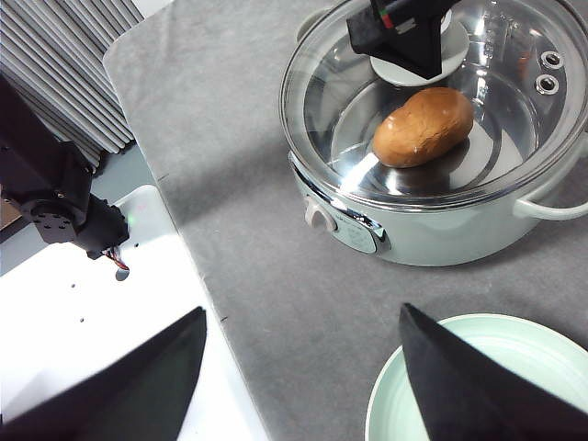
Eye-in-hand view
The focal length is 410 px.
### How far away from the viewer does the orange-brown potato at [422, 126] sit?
14.2 inches

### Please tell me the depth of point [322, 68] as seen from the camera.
15.8 inches

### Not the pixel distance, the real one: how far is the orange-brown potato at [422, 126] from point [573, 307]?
8.0 inches

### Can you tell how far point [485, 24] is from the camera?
14.3 inches

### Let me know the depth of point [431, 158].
15.1 inches

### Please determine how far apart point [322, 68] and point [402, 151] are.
4.5 inches

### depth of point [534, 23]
13.1 inches

